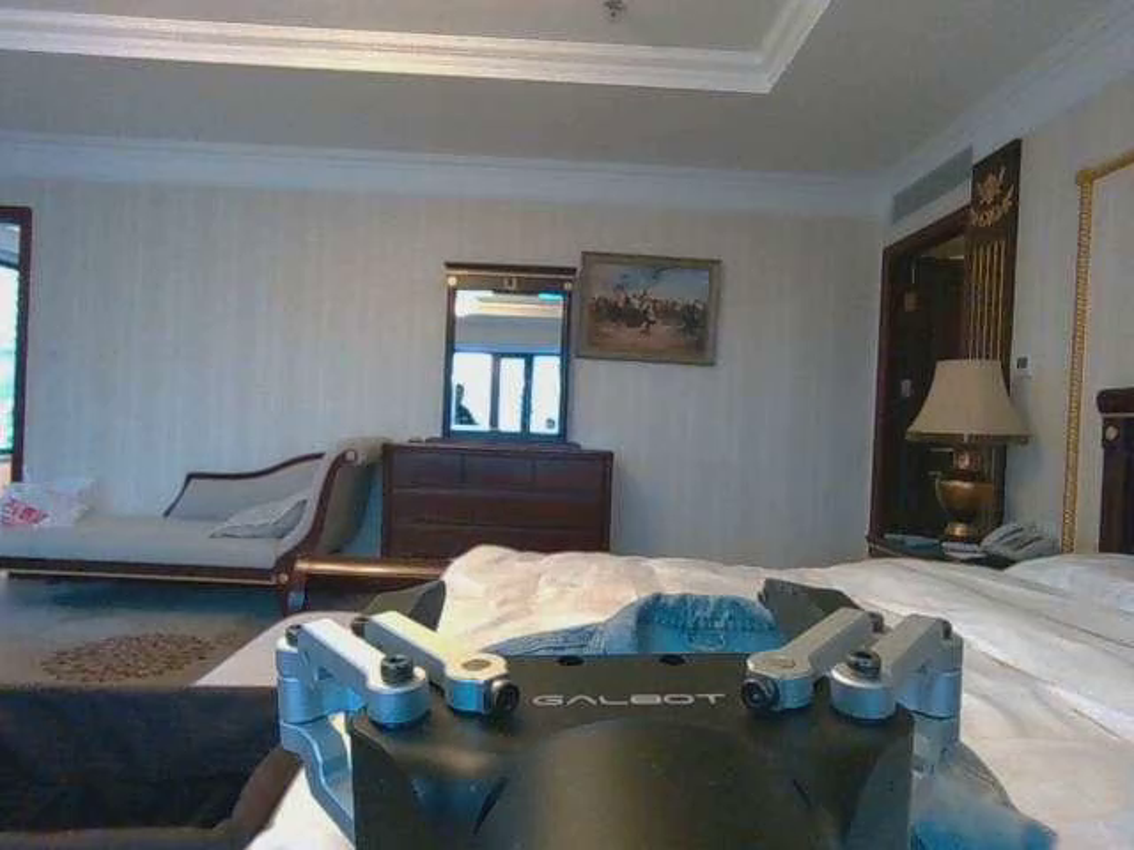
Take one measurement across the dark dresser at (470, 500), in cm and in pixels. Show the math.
Actual span ≈ 112.8 cm
Opposite edges: (384, 498), (611, 504)
Span in pixels = √((611 - 384)² + (504 - 498)²) = 227 px
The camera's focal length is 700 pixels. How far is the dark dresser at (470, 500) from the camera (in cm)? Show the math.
Distance from the camera = focal length · actual span / span in pixels = 700 · 112.8 / 227 = 347.8 cm
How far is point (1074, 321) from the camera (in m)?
2.509
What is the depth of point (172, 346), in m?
3.874
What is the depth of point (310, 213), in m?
3.897
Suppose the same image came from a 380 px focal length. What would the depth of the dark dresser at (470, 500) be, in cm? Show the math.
Distance from the camera = focal length · actual span / span in pixels = 380 · 112.8 / 227 = 188.8 cm
